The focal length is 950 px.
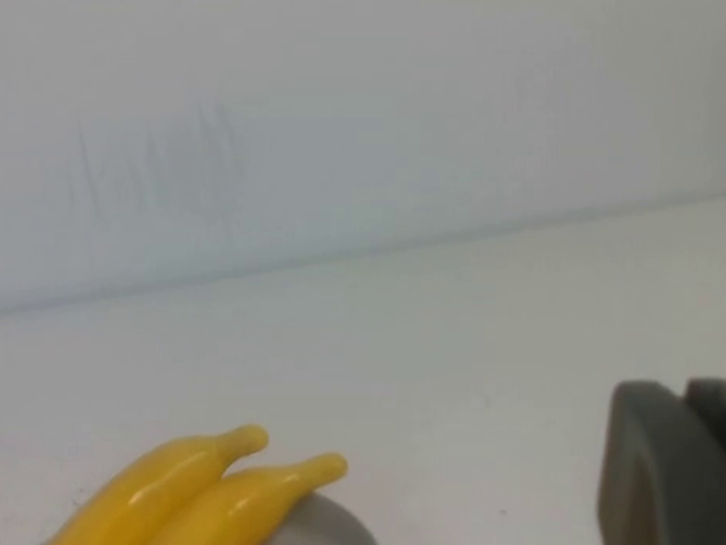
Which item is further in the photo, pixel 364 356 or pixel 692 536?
pixel 364 356

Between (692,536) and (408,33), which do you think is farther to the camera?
(408,33)

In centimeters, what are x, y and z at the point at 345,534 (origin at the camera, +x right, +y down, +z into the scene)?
(-0.9, 12.8, 46.7)

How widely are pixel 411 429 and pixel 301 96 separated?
11.84 inches

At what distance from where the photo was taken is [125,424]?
2.009 feet

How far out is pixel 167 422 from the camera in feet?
1.99

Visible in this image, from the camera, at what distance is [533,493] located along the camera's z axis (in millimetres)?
493

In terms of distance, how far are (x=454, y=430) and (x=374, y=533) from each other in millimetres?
102

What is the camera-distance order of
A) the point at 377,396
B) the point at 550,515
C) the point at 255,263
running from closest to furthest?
1. the point at 550,515
2. the point at 377,396
3. the point at 255,263

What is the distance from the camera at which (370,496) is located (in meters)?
0.51

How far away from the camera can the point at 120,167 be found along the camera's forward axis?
74.9 cm

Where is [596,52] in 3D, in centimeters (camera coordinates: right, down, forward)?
(18.3, -17.4, 76.9)

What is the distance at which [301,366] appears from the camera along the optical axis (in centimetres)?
66.1

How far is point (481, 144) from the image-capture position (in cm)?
79.1

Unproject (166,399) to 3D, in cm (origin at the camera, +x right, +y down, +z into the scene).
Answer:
(-13.3, 8.6, 63.8)

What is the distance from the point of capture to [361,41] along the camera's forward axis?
73.0cm

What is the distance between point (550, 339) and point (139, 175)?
0.34m

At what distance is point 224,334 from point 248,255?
10.3cm

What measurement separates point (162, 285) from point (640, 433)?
73.4 cm

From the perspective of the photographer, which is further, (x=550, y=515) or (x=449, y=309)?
(x=449, y=309)

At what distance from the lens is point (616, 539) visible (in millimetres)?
115

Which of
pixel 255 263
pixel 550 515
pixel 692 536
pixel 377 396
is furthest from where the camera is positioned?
pixel 255 263

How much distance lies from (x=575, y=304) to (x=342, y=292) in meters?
0.19
